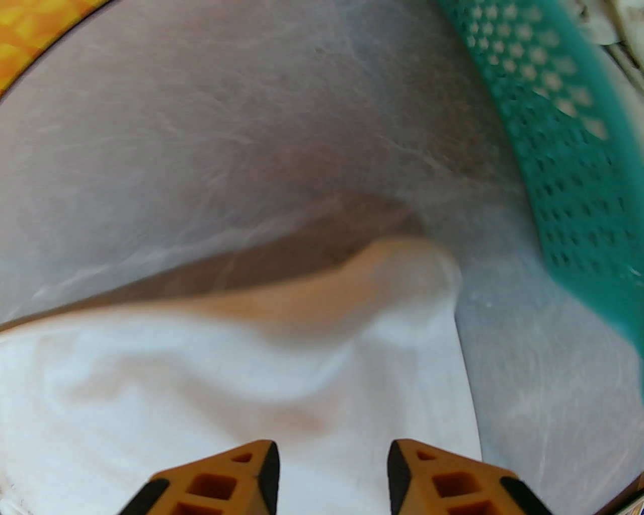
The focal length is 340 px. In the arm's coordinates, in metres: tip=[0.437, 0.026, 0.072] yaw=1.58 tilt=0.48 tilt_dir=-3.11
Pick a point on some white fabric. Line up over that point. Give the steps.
White fabric: at (338, 363)
Spot straight below the gripper: (333, 380)
Error right in the picture ≈ 0.003 m
Error up in the picture ≈ 0.008 m
Picture right, in the arm's axes = (cos(yaw), sin(yaw)) = (cos(1.58), sin(1.58)) = (-0.009, 1.000)
Picture up, in the arm's axes = (-sin(yaw), cos(yaw)) = (-1.000, -0.009)
Move = error right * picture right + error up * picture up = 0.003 * (-0.009, 1.000) + 0.008 * (-1.000, -0.009) = (-0.008, 0.003) m
Target = tip + move = (0.437, 0.026) + (-0.008, 0.003) = (0.429, 0.029) m
Distance to move = sqrt((-0.008)^2 + 0.003^2) = 0.009 m
Lined up to begin with (within 0.02 m)? 0.009 < 0.02, so yes
